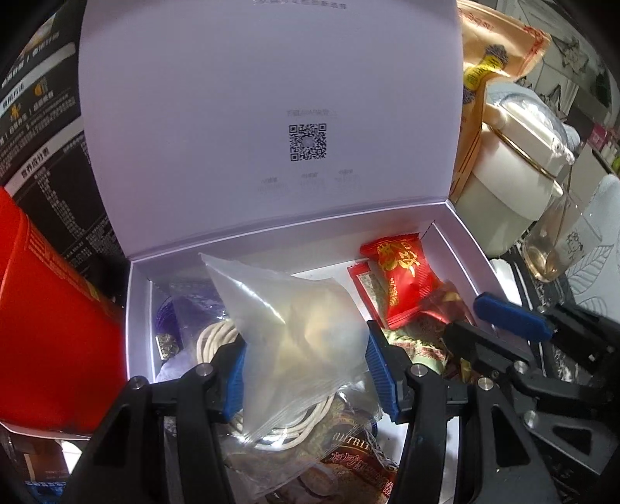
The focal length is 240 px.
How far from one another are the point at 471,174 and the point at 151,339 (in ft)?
0.855

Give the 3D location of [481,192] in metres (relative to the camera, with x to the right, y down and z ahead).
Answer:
(0.144, -0.059, 0.155)

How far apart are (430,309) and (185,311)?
0.141 m

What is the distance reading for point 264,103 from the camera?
0.087 metres

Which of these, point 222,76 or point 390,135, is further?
point 390,135

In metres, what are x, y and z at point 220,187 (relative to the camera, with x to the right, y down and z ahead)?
(-0.043, -0.036, 0.106)

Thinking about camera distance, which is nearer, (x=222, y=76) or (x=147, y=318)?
(x=222, y=76)

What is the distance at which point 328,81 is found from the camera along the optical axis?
0.088 meters

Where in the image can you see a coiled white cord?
(209, 337)

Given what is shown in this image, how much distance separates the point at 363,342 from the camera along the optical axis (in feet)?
0.335

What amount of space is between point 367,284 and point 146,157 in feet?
0.533

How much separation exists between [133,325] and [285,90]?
137mm

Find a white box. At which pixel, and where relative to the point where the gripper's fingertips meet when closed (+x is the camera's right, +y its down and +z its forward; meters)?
[457,240], offset (0.112, -0.051, 0.022)

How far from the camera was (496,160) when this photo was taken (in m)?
0.129

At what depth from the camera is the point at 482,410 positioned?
4.9 cm

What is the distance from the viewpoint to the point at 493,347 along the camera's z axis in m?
0.083

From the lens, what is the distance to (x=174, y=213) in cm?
10.5

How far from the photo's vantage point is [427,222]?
0.543 ft

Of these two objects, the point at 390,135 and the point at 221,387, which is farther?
the point at 390,135
